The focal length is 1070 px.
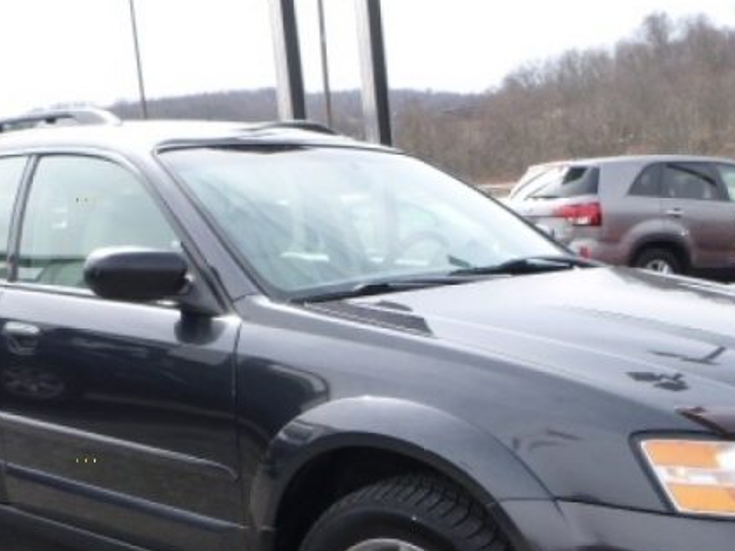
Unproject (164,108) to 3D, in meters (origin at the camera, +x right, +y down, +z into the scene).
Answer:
(-2.06, -1.68, 11.20)

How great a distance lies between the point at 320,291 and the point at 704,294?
1175 millimetres

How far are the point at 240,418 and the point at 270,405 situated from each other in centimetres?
12

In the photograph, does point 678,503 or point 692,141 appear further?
point 692,141

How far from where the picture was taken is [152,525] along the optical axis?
3.05m

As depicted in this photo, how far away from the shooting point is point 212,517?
286cm

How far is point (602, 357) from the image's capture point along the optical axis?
2377 millimetres

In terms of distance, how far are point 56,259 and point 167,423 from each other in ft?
2.83

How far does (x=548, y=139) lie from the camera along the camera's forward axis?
5843cm

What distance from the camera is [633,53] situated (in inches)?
2475

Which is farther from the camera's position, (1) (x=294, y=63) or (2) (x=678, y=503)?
(1) (x=294, y=63)

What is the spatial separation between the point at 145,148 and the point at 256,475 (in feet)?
3.95

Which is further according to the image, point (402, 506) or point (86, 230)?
point (86, 230)

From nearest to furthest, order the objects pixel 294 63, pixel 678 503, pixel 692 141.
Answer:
pixel 678 503, pixel 294 63, pixel 692 141

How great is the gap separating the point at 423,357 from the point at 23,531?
1855 millimetres

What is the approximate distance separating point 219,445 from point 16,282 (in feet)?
3.87

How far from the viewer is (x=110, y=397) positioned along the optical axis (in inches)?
122

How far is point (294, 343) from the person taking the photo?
8.87 feet

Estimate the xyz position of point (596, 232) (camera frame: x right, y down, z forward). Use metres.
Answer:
(2.35, -0.44, 10.94)

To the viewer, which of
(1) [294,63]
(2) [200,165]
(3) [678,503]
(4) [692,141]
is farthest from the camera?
(4) [692,141]

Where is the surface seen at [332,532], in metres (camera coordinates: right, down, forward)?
(-0.08, 0.61, 2.50)

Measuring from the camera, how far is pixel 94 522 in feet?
10.6

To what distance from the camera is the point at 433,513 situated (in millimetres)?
2302
